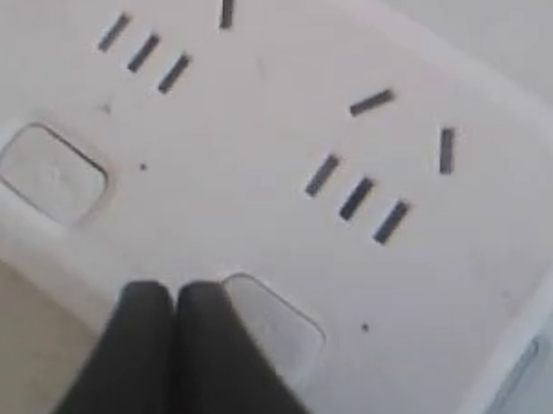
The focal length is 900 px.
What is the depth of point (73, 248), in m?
0.14
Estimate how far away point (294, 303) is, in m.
0.13
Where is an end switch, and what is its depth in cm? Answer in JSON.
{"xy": [278, 327], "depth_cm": 13.1}
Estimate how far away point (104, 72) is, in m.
0.14
